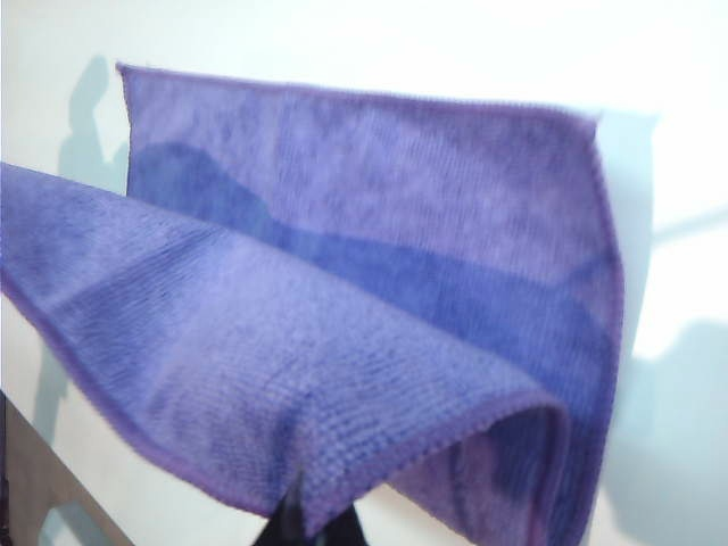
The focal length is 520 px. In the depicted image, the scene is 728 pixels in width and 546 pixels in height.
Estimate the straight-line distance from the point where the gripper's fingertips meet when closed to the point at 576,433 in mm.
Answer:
86

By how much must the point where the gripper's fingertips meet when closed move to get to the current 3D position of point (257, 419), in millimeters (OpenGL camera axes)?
(-17, 4, -22)

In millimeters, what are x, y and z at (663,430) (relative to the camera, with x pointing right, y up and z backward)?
(80, -44, -142)

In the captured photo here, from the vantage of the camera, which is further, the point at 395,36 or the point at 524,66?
the point at 395,36

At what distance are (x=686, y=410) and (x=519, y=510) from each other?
5.6 cm

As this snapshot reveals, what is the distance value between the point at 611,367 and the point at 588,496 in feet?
0.129

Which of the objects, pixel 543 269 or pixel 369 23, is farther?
pixel 369 23

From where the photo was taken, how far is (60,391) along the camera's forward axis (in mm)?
424

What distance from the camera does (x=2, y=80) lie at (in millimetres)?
487

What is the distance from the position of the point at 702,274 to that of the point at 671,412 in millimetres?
38

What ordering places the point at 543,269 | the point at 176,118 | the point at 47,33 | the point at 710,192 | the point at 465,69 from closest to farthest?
the point at 710,192
the point at 543,269
the point at 465,69
the point at 176,118
the point at 47,33

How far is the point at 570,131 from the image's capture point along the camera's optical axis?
14.9 cm

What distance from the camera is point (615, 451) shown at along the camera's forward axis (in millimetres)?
150

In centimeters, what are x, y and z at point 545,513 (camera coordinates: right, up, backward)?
(5.2, -7.1, -15.3)

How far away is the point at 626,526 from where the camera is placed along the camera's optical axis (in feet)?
0.490

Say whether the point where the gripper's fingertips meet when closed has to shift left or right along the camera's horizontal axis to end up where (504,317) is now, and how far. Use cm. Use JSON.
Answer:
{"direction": "right", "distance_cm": 5.1}

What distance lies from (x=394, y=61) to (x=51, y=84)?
345 mm

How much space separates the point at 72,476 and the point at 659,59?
48.0cm

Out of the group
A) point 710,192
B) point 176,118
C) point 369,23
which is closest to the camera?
point 710,192

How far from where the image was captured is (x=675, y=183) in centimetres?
13.8

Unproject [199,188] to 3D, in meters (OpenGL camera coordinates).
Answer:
(-0.091, 0.044, -0.276)

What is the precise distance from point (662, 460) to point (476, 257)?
3.04 inches

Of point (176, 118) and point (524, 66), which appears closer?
point (524, 66)

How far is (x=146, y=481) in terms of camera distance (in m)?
0.336

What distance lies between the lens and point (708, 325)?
0.135 m

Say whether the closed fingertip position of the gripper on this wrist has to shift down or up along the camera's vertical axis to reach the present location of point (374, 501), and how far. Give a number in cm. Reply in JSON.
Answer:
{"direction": "down", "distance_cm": 5.6}

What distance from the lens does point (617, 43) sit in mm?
146
